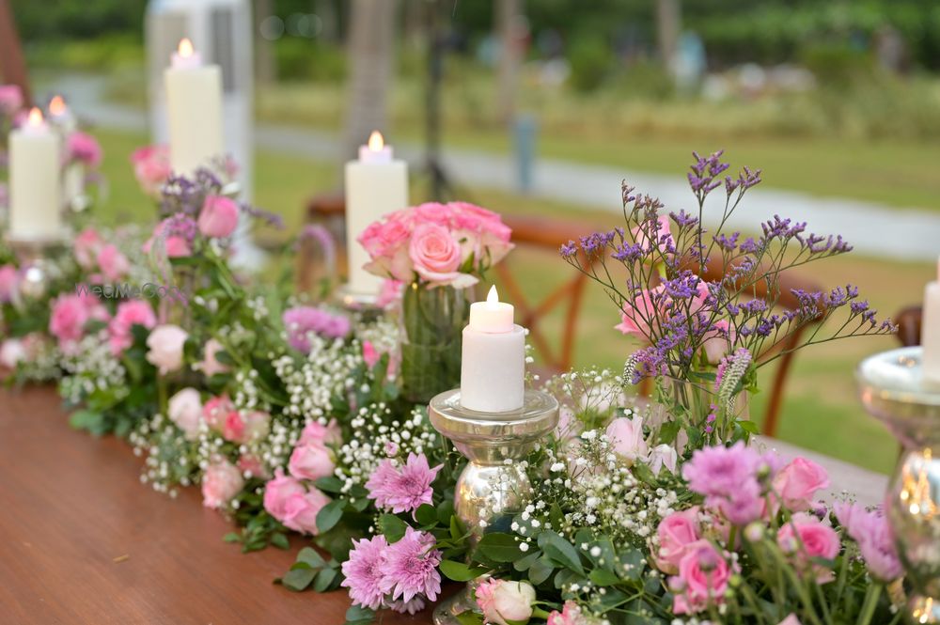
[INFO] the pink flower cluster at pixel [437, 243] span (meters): 0.14
